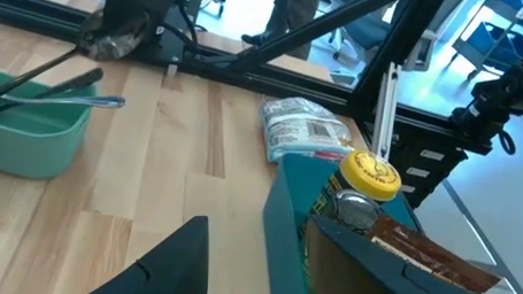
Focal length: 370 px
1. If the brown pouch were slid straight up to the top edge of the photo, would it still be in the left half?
No
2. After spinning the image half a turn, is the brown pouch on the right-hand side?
No
